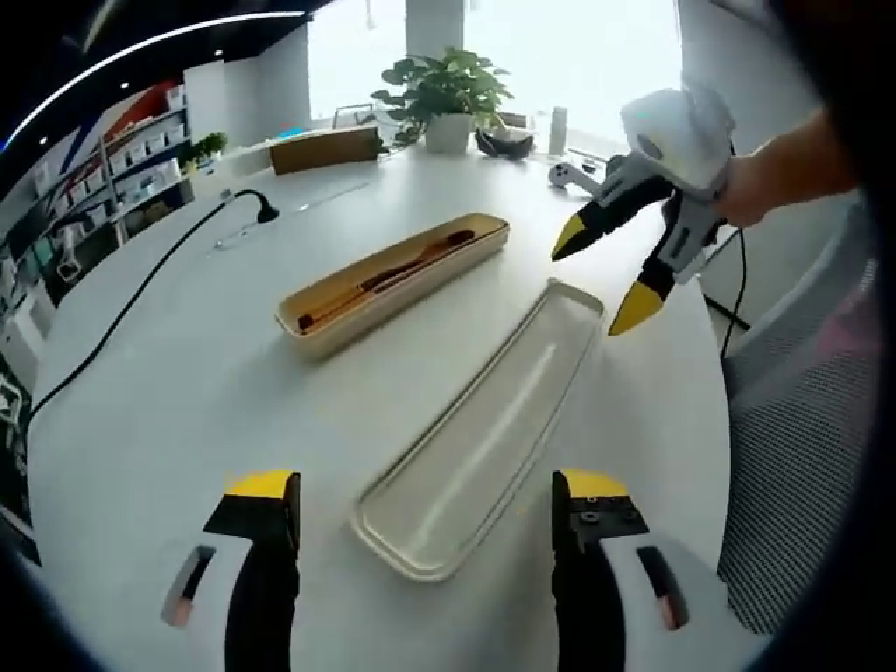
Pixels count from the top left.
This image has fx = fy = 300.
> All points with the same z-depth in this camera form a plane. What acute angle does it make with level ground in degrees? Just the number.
46
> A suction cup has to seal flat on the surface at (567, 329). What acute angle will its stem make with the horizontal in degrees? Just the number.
90
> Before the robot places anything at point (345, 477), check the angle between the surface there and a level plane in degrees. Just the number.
0
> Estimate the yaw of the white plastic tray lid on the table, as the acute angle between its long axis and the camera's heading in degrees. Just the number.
34
